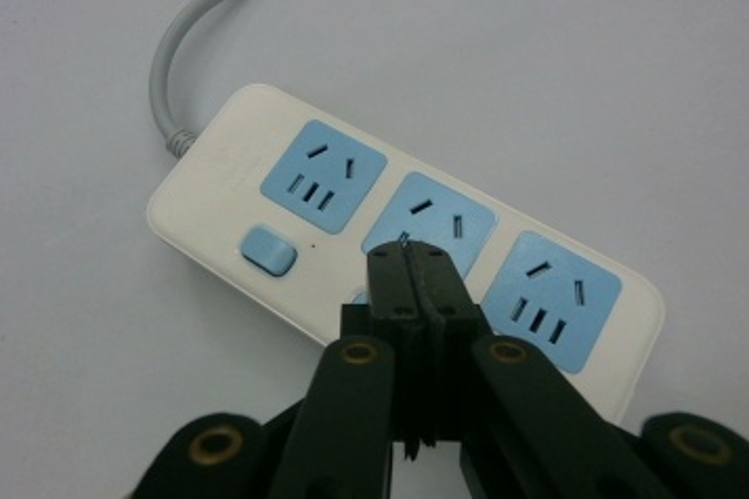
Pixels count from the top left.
### What's the actual width across the blue switch button, in centimeters? Use a full sentence.
The true width of the blue switch button is 1.2 cm.

### Estimate the true distance between the power strip at pixel 288,191 and the blue switch button at pixel 267,250. [centimeters] Use a full sentence.
Between the power strip at pixel 288,191 and the blue switch button at pixel 267,250, the distance is 2.3 cm.

